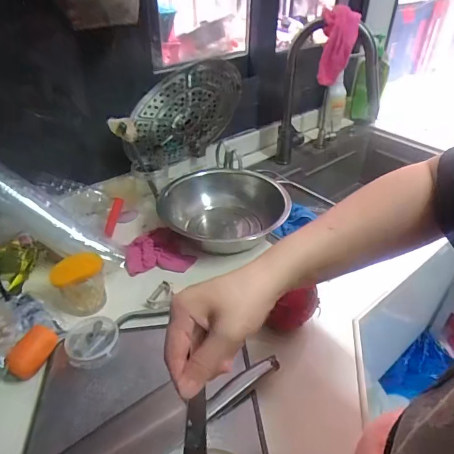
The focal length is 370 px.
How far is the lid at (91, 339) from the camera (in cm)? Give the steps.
Edge pixels: (63, 341), (117, 341)
Real size ~ 8.6 cm
Size in the image = 117 - 63 = 54 px
Depth = focal length * real size / size in the image = 370 * 8.6 / 54 = 58.9 cm
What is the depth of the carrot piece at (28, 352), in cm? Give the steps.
Edge pixels: (50, 328), (12, 376)
Real size ~ 9.2 cm
Size in the image = sqrt((50 - 12)**2 + (376 - 328)**2) = 61 px
Depth = focal length * real size / size in the image = 370 * 9.2 / 61 = 55.8 cm
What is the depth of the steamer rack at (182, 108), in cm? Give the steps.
Edge pixels: (134, 165), (234, 65)
Real size ~ 33.5 cm
Size in the image = sqrt((234 - 134)**2 + (165 - 65)**2) = 141 px
Depth = focal length * real size / size in the image = 370 * 33.5 / 141 = 87.9 cm
